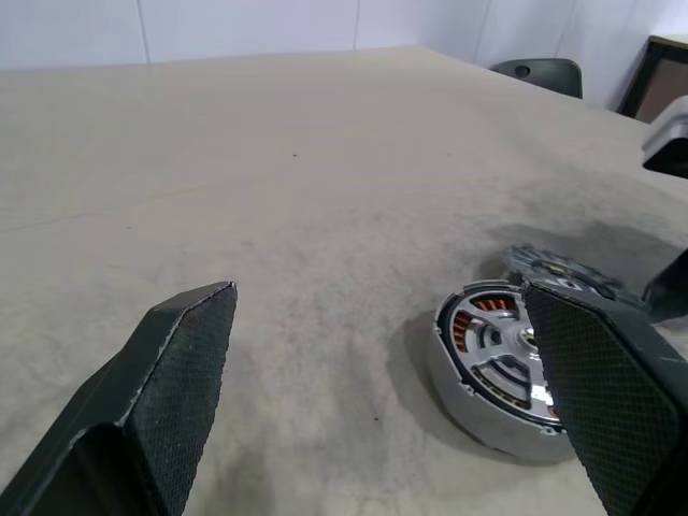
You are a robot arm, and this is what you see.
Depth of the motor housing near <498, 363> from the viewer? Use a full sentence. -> The camera's distance to the motor housing near <498, 363> comes out to 7.1 inches.
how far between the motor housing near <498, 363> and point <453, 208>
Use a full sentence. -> A straight line from the motor housing near <498, 363> to point <453, 208> would be 7.8 inches long.
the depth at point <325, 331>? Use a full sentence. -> The estimated depth of point <325, 331> from the camera is 9.0 inches.
